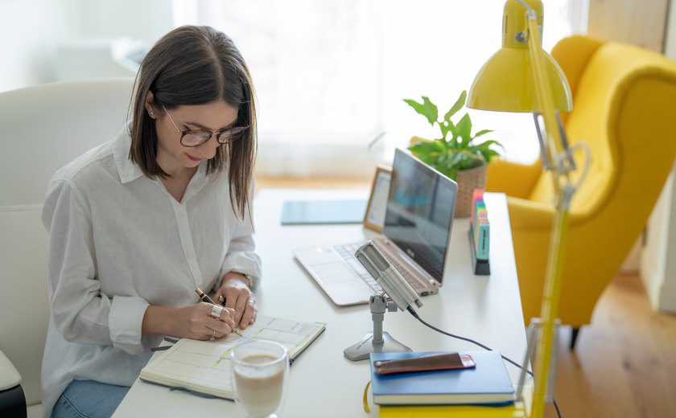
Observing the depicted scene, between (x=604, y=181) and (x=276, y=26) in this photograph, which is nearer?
(x=604, y=181)

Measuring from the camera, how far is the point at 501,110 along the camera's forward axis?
1.33m

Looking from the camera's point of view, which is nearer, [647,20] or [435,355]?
[435,355]

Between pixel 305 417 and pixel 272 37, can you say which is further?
pixel 272 37

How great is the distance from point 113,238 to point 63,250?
0.09 meters

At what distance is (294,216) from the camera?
2.00 meters

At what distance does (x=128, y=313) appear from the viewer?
1.34 m

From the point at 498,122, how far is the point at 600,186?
1.67m

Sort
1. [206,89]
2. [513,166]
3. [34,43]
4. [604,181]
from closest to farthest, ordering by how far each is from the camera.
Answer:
[206,89], [604,181], [513,166], [34,43]

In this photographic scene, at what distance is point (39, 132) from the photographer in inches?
62.2

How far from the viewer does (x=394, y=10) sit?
12.9 feet

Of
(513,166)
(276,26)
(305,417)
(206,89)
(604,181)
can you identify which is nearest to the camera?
(305,417)

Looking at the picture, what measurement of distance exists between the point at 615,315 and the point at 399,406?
2.13 meters

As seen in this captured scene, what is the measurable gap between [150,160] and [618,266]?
5.68ft

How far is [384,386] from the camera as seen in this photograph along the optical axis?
42.5 inches

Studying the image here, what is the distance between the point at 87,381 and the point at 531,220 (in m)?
1.49

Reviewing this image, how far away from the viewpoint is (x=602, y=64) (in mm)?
2689

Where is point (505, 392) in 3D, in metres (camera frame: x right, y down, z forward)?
(0.25, 0.28, 1.07)

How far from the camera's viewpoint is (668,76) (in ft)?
7.35

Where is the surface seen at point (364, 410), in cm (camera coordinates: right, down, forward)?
(4, 31, 109)

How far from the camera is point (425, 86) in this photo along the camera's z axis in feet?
13.2

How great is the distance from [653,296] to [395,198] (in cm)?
172

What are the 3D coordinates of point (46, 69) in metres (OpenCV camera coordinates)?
(-1.50, -0.72, 3.61)
